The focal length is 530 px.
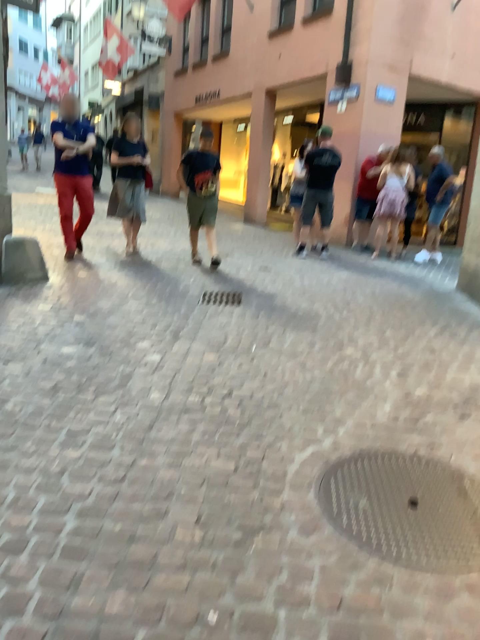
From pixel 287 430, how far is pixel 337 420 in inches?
11.2

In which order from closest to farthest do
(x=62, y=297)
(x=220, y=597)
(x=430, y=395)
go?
1. (x=220, y=597)
2. (x=430, y=395)
3. (x=62, y=297)

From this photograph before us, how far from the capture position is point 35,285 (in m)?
4.65

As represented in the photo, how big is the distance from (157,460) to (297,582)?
0.83m

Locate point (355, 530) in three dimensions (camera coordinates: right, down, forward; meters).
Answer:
(0.40, 0.74, 1.82)

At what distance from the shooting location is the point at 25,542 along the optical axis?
1.69 metres

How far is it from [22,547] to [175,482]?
0.58m

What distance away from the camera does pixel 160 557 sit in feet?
5.45

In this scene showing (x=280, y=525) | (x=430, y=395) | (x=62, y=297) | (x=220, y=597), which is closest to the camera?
(x=220, y=597)

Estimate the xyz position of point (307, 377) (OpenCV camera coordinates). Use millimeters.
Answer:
(405, 382, 3143)

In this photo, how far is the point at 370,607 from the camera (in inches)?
59.2

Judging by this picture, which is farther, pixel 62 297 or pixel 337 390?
pixel 62 297

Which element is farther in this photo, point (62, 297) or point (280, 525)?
point (62, 297)

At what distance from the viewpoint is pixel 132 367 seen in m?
3.12

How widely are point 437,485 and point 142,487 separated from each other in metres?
1.16

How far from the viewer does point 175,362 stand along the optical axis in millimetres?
3266

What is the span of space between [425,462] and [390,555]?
66cm

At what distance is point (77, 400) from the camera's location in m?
2.65

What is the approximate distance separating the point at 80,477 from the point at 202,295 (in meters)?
3.01

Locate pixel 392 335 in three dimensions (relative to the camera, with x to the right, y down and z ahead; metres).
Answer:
(1.17, 0.17, 4.03)

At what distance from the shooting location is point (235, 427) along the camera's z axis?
251cm

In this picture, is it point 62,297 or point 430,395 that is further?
point 62,297

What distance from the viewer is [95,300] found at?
438cm
